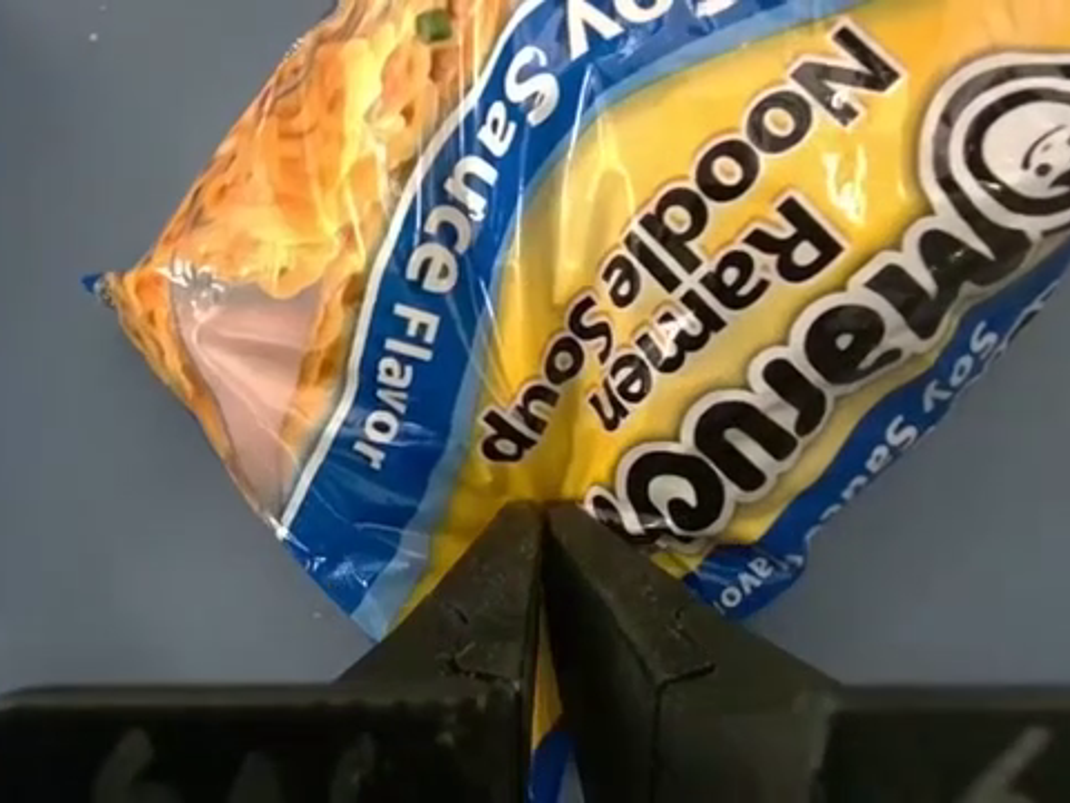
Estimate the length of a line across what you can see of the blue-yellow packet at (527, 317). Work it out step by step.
Physical size ≈ 12.4 cm
Endpoints: (121, 317), (1030, 317)
Size in the image = 1030 − 121 = 909 px
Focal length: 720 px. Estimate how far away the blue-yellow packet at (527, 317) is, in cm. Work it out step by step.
Depth = focal length × physical size ÷ size in the image = 720 × 12.4 ÷ 909 = 9.8 cm
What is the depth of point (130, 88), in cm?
13.5
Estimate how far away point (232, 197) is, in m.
0.11
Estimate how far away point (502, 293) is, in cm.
9.4
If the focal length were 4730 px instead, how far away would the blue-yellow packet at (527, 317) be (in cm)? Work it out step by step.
Depth = focal length × physical size ÷ size in the image = 4730 × 12.4 ÷ 909 = 64.5 cm
